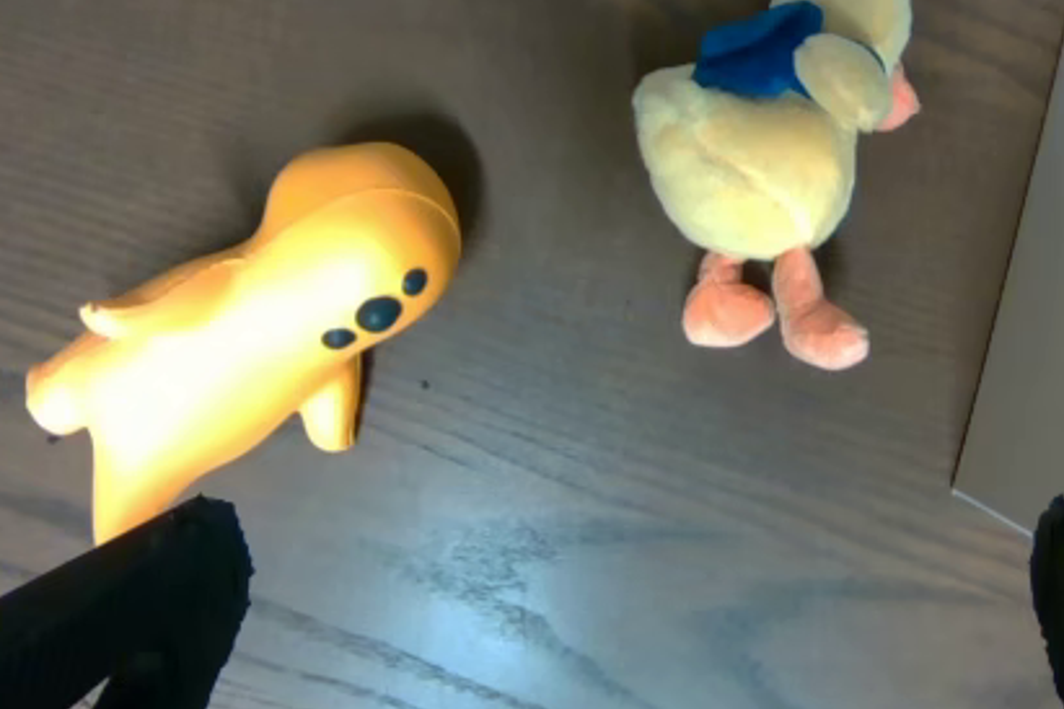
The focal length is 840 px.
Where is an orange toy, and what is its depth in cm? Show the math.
Pixel: (218, 353)
Edge pixels: (95, 462), (455, 209)
Span in pixels = √((455 − 95)² + (462 − 209)²) = 440 px
Physical span ≈ 13.0 cm
Depth = focal length × physical span ÷ span in pixels = 840 × 13.0 ÷ 440 = 24.8 cm
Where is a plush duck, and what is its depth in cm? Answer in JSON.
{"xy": [754, 117], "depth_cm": 25.6}
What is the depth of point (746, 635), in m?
0.31
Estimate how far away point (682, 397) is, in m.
0.31
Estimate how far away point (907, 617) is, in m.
0.31
